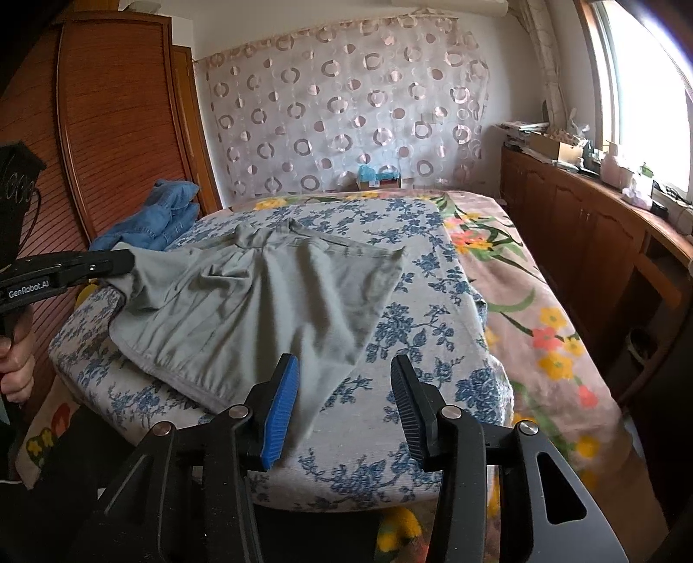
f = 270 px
Looking at this photo, what's the depth of point (x=154, y=455)? Use inches.
2.3 inches

What's the camera's distance to point (x=514, y=204)? Use inches.
64.9 inches

Between point (x=412, y=267) and point (x=239, y=149), which is further from where the shot was taken?
point (x=239, y=149)

How far apart, point to point, are point (x=412, y=267) and point (x=514, y=204)? Use inches.
74.6 inches

Depth reading at point (x=509, y=349)? Use inches.
20.5 inches

In terms of depth, which comes first from the camera: point (x=126, y=215) or point (x=381, y=100)?
point (x=126, y=215)

How far is point (x=381, y=100) from point (x=239, y=149)? Use inches.
49.4 inches

need distance point (x=154, y=455) to point (x=126, y=215)
Use inches.
48.6 inches

